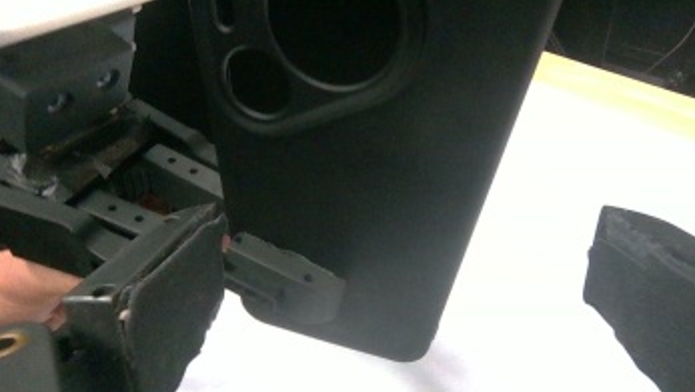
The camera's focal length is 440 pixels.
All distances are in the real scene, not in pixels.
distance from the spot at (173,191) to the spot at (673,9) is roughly 61 inches
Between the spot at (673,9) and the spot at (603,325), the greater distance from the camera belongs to the spot at (673,9).
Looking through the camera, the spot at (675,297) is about 3 inches away.
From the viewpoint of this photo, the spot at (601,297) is 3 inches away.
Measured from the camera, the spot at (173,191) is 7 inches away.
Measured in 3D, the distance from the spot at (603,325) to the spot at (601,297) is 8 inches.
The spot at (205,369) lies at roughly 12 inches from the camera.
